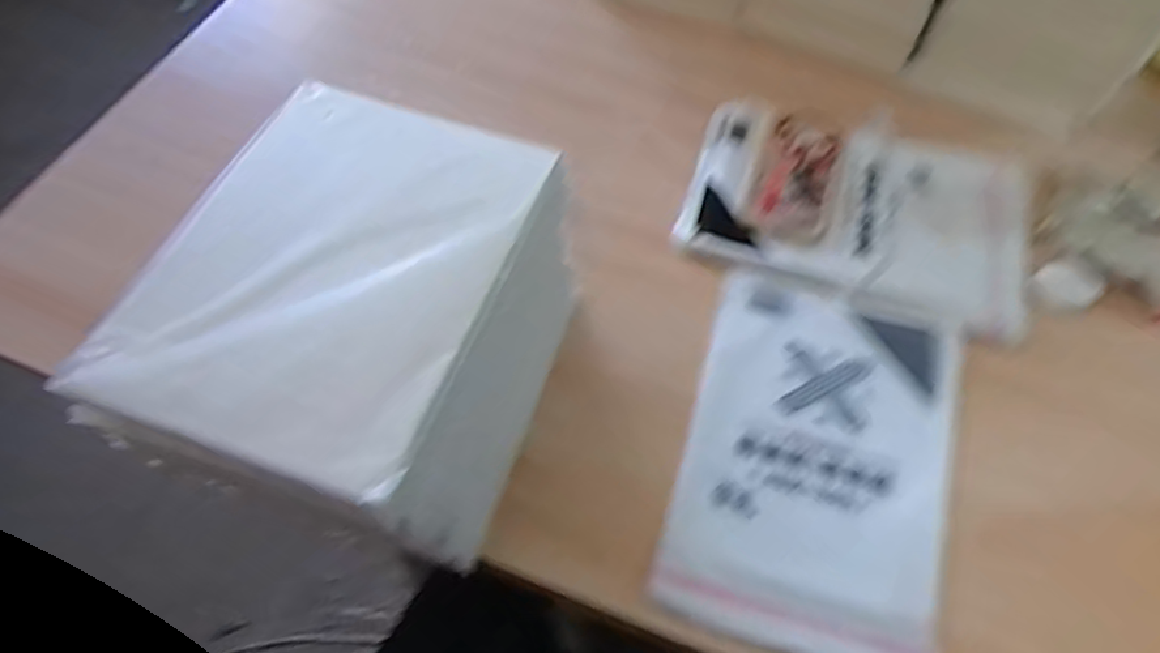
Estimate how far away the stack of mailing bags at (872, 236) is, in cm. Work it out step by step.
Edge pixels: (696, 162), (1026, 259)
True size: about 35.2 cm
Size in the image = sqrt((1026 - 696)^2 + (259 - 162)^2) = 344 px
Focal length: about 770 px
Distance from the camera = focal length * true size / size in the image = 770 * 35.2 / 344 = 78.8 cm
